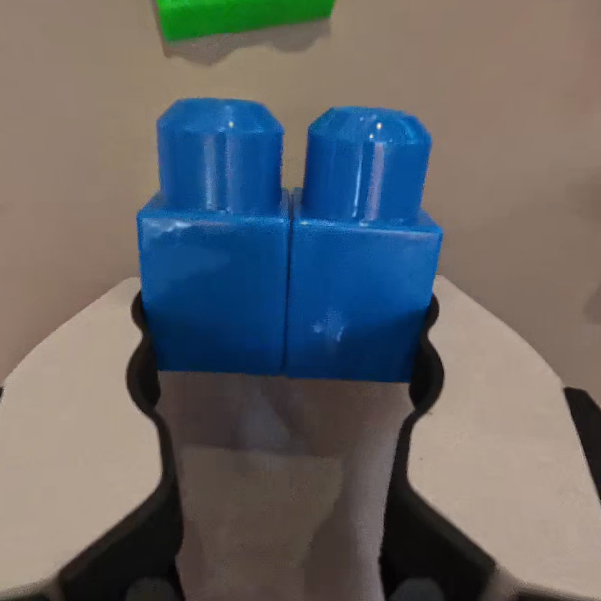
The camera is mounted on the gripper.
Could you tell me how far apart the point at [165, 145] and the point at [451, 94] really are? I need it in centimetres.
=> 14.1
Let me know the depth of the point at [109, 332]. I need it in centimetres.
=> 10.1
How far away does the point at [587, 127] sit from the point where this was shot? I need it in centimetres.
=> 21.2
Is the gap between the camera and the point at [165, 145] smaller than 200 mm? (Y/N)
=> Y
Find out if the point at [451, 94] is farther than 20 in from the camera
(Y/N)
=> N
